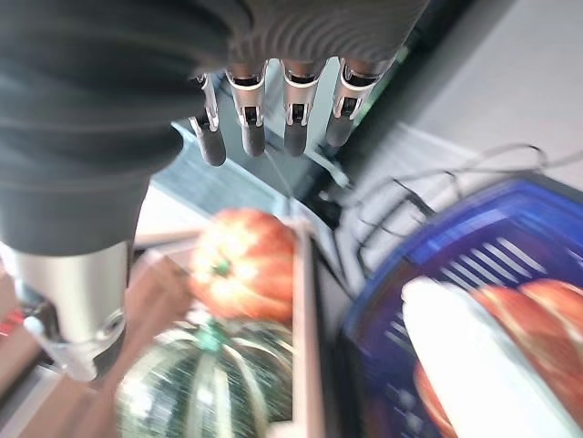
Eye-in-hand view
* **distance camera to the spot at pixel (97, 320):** 68 mm
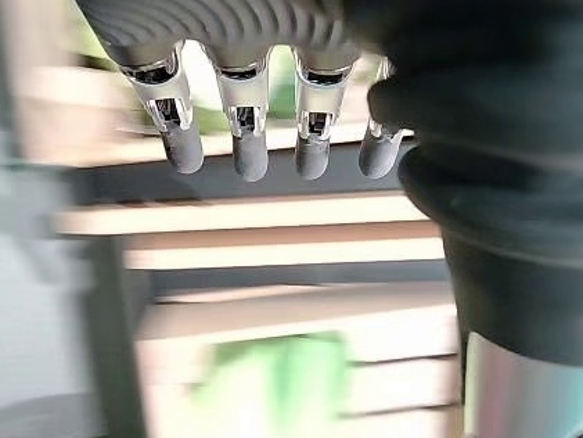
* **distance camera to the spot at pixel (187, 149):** 154 mm
